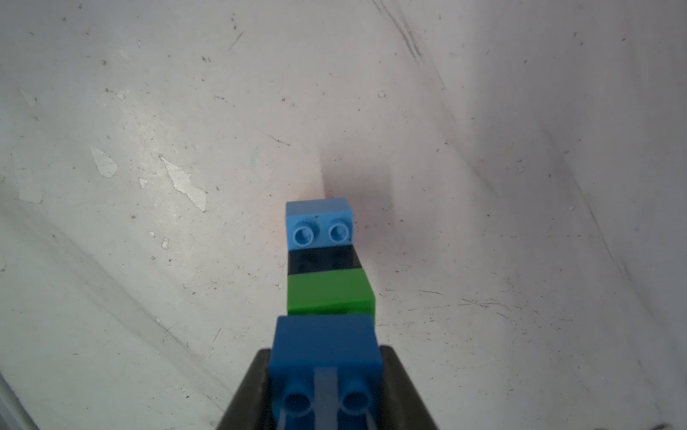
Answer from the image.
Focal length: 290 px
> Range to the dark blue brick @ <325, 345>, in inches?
2.9 in
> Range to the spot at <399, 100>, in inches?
6.9 in
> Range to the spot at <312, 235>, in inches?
5.2 in
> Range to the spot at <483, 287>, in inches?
9.4 in
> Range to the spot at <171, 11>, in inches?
5.5 in
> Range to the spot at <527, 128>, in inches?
7.8 in
